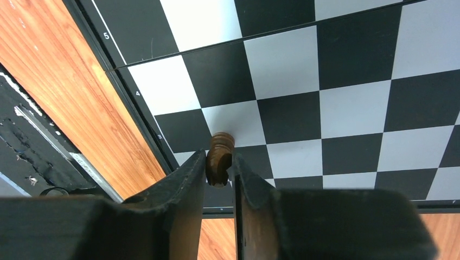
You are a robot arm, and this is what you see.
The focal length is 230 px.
Input: Depth reading at the checks, in inches?
Output: 5
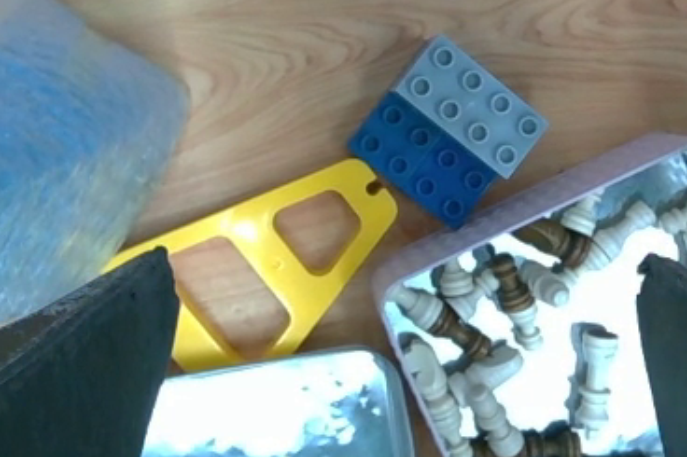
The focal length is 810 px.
Input: Depth reading at the light grey brick at 469,101, in inches?
Output: 14
